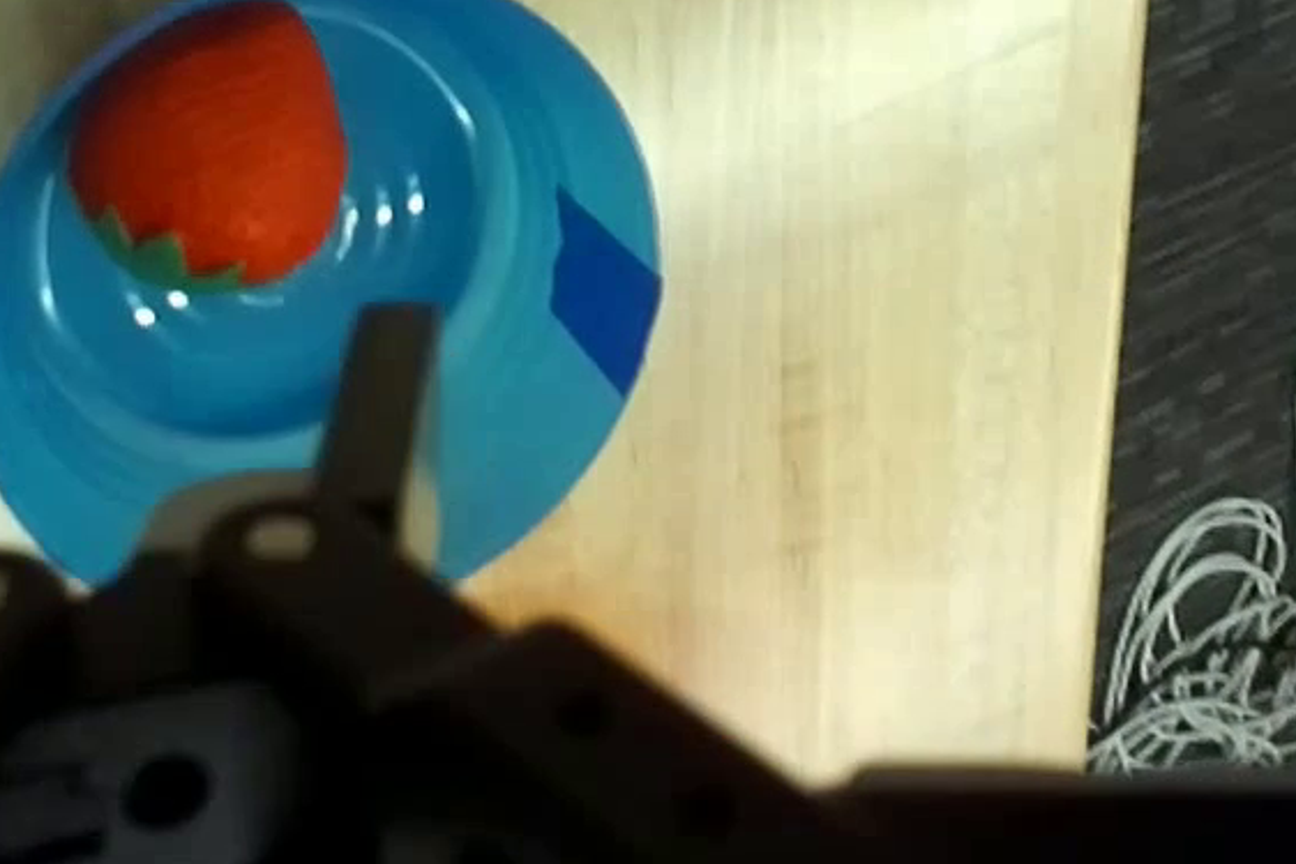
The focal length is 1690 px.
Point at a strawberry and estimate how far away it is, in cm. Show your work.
Location: (211, 141)
Endpoints: (72, 192), (339, 120)
Apparent span = √((339 - 72)² + (192 - 120)²) = 277 px
Physical span ≈ 4.4 cm
Depth = focal length · physical span / apparent span = 1690 · 4.4 / 277 = 26.8 cm
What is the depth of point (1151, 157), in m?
1.922
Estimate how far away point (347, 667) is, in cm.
10.0
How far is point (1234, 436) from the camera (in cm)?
213.0
